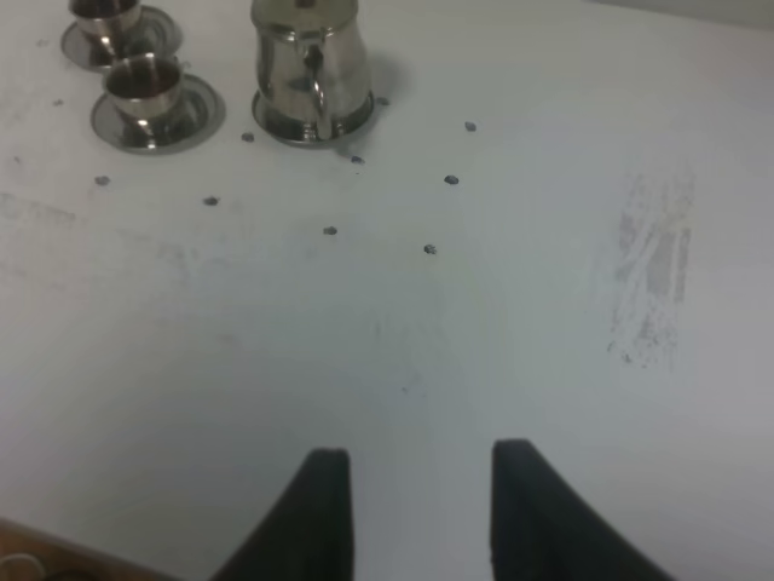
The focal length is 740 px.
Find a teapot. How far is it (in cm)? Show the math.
Pixel: (308, 65)
Endpoints: (256, 72), (370, 71)
Span in the image = sqrt((370 - 256)^2 + (72 - 71)^2) = 114 px
Actual span: about 8.5 cm
Distance = focal length * actual span / span in the image = 740 * 8.5 / 114 = 55.2 cm
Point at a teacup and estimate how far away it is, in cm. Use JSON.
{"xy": [142, 82], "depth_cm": 53.8}
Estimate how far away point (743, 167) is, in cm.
55.1
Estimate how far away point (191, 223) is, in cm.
50.0
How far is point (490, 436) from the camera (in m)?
0.407
